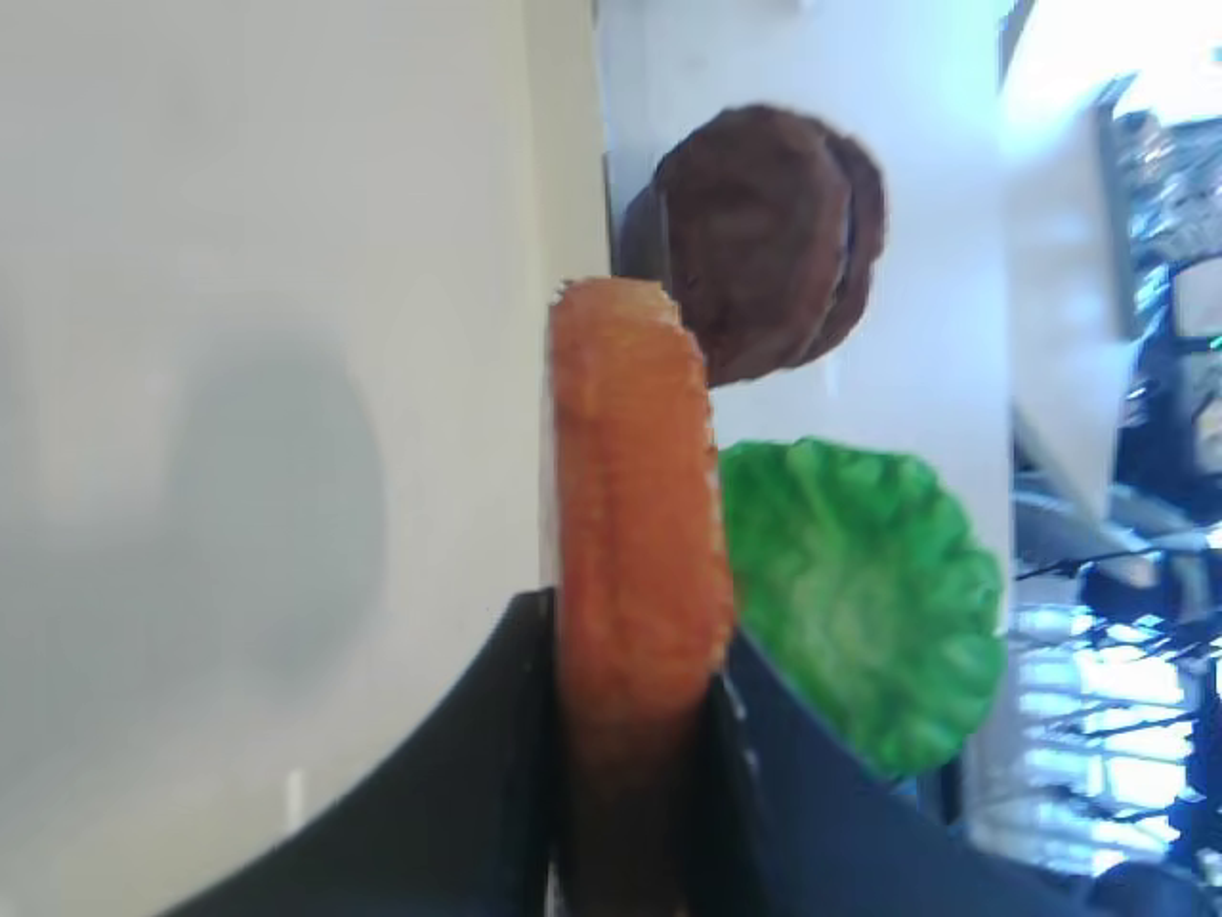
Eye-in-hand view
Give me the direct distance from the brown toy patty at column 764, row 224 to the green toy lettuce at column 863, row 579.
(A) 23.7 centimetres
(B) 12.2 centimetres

(B) 12.2 centimetres

